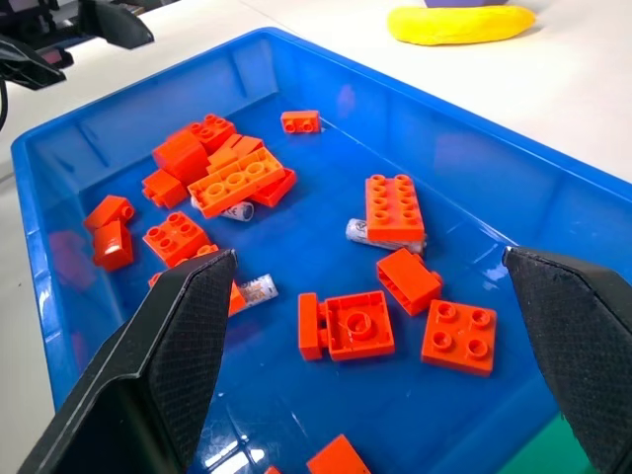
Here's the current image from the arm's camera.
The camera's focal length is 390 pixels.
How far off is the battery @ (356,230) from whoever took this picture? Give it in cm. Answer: 23.2 cm from the camera.
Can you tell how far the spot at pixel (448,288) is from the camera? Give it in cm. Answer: Around 20.1 cm.
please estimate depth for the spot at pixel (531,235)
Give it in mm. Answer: It's about 202 mm away.
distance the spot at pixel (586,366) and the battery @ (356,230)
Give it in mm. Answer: 165 mm or so.
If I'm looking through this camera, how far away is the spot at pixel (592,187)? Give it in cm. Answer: The camera is 16.6 cm from the spot at pixel (592,187).
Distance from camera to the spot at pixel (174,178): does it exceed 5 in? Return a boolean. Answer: True
